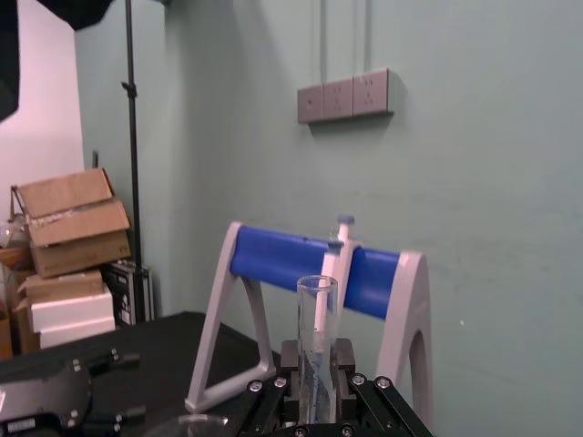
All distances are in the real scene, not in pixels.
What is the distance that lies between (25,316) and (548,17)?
2.026 metres

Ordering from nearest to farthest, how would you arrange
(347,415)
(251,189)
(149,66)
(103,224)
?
(347,415), (251,189), (149,66), (103,224)

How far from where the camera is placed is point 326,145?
0.922 meters

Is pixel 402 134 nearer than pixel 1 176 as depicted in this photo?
Yes

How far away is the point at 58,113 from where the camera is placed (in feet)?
7.562

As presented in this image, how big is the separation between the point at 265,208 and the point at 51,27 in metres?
2.177

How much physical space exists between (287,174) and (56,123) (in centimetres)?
204.9

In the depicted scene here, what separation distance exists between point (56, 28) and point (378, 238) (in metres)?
2.552

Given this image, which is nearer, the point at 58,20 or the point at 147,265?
the point at 147,265

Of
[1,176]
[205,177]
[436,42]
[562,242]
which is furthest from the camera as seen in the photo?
[1,176]

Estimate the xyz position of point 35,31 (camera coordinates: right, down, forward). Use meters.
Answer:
(-1.597, -1.187, 2.187)

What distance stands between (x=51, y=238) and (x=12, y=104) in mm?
722

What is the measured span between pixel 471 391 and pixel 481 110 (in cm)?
55.0

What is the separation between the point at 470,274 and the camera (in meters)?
0.695

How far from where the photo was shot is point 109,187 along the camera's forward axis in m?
1.767

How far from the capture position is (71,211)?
164.9 centimetres

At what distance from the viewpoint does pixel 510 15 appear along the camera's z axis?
618 millimetres

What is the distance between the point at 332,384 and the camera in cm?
15.3

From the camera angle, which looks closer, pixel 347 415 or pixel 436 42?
pixel 347 415

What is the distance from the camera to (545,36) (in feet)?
1.924

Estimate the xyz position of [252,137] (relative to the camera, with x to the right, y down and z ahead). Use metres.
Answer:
(-0.132, -0.271, 1.124)

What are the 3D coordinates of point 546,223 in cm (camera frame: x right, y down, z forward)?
(42.6, -0.1, 60.3)

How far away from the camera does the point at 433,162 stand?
2.396 feet
